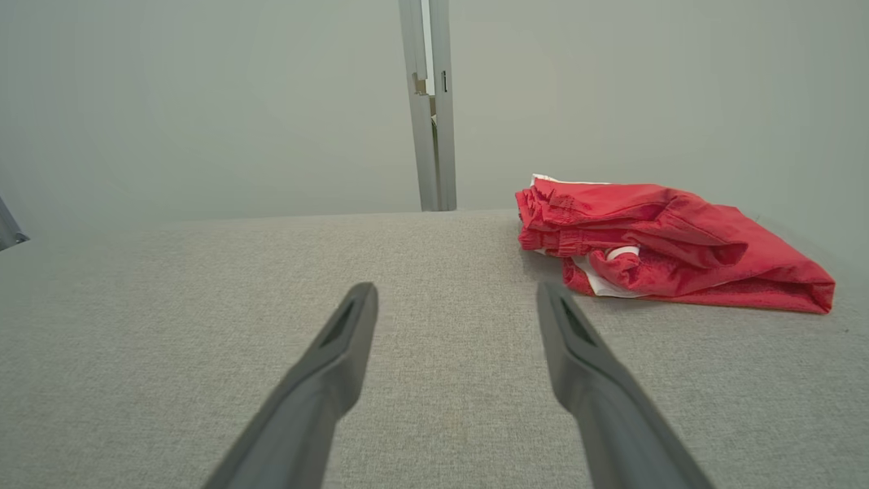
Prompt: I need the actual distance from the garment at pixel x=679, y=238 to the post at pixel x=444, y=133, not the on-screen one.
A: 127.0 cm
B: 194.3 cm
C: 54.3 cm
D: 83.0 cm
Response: C

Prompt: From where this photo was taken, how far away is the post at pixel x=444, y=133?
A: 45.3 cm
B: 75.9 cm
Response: B

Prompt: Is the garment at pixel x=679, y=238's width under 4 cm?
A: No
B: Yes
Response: A

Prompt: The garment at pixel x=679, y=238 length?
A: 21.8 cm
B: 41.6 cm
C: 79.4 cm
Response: A

